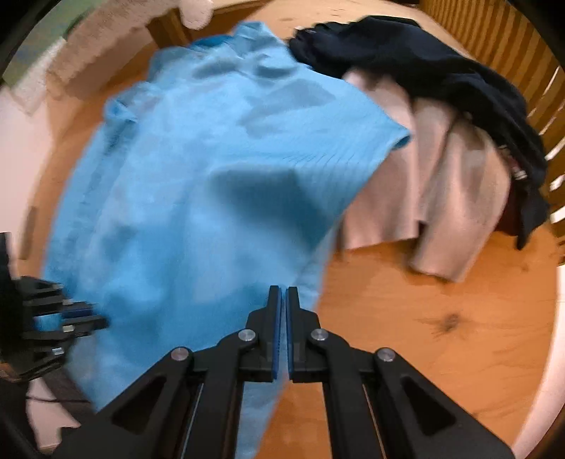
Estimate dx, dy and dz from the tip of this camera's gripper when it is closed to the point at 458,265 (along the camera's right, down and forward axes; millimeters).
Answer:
(143, -10, 5)

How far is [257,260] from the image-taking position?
12.7 cm

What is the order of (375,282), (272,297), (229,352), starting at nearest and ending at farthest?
(229,352) < (272,297) < (375,282)

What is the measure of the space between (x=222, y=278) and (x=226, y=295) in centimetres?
1.0

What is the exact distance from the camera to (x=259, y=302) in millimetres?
122

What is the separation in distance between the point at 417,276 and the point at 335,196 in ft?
0.34

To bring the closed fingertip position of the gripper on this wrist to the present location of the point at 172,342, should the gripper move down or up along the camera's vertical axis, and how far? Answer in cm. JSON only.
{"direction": "down", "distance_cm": 3.7}

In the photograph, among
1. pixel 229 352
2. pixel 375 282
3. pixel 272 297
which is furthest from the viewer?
pixel 375 282

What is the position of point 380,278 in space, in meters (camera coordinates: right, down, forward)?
(0.075, 0.034, 0.153)

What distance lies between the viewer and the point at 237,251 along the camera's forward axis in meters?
0.13

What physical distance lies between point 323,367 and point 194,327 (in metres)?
0.09

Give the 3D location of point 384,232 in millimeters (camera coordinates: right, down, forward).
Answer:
(76, -1, 151)

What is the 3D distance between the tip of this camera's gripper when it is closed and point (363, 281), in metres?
0.07

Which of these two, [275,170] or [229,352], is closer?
[229,352]

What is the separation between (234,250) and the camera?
0.13m

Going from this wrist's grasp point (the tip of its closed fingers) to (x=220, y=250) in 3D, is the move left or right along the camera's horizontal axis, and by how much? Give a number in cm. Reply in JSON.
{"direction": "left", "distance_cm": 3.9}

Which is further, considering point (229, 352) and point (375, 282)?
point (375, 282)

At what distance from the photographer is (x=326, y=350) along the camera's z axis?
0.07 m

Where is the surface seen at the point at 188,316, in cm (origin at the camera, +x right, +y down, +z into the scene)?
(-6.1, 5.3, 12.4)

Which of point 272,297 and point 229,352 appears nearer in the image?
point 229,352

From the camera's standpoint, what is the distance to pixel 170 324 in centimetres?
12.4

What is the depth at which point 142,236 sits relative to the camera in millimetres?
149

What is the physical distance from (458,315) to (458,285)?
2.7 cm

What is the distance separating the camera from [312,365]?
0.07 m

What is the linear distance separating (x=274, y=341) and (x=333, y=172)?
8.9 cm

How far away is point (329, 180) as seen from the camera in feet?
0.38

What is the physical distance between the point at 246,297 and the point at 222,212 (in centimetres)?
5.5
